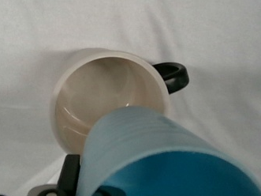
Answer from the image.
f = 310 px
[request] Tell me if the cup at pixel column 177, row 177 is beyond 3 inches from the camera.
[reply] Yes
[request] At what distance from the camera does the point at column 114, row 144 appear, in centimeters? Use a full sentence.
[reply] From where the picture was taken, the point at column 114, row 144 is about 13.8 centimeters away.
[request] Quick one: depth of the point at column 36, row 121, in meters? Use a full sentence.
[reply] The point at column 36, row 121 appears at a camera distance of 0.316 meters.
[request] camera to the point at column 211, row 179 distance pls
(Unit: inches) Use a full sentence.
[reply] In camera coordinates, the point at column 211, row 179 has a depth of 6.6 inches.
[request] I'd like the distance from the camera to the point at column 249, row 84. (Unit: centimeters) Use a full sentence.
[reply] Measured from the camera, the point at column 249, row 84 is 36.7 centimeters away.
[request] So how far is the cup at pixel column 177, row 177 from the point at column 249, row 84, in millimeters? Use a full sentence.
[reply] As the crow flies, the cup at pixel column 177, row 177 to the point at column 249, row 84 is 219 millimeters.
